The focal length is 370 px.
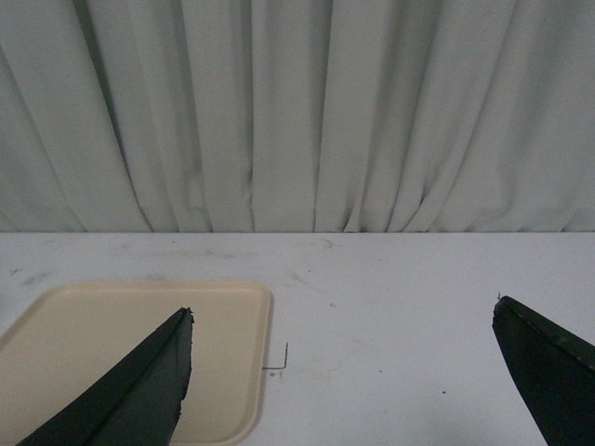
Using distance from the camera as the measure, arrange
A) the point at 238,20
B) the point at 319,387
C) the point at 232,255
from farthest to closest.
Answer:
the point at 232,255, the point at 238,20, the point at 319,387

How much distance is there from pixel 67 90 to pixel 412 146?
467mm

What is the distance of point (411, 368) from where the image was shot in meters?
0.396

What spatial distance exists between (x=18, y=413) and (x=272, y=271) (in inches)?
12.64

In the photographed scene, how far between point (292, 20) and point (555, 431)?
461 millimetres

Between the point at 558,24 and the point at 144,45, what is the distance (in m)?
0.490

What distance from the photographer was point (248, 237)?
24.51 inches

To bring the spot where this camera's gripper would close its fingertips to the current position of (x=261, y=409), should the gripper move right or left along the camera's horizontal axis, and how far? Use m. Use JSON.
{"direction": "left", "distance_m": 0.043}

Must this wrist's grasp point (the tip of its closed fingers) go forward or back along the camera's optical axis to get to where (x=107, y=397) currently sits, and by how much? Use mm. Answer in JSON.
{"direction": "back", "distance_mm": 29}

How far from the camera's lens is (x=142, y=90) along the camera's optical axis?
49.2 centimetres

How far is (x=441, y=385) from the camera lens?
0.378 m

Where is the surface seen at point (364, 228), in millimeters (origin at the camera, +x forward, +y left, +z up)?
(625, -112, -1)

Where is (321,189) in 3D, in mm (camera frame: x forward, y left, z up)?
(564, -35, 59)

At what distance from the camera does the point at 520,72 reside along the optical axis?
0.462m

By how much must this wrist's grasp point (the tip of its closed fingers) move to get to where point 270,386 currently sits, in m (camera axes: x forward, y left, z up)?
(0.278, 0.037, -0.141)

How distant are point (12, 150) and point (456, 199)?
26.51 inches

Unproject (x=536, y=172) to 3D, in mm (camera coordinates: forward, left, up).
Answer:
(537, -349, 81)

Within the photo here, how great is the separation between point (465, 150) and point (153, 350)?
20.58 inches

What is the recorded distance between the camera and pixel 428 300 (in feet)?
1.594

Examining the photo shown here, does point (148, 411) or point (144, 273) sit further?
point (144, 273)

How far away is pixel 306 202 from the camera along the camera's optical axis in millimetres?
589

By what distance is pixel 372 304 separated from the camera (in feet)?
1.581

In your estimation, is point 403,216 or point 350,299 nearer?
point 350,299

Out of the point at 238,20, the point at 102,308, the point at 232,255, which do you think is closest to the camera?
the point at 238,20

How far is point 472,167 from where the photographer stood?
538 mm

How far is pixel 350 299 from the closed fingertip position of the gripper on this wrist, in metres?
0.400
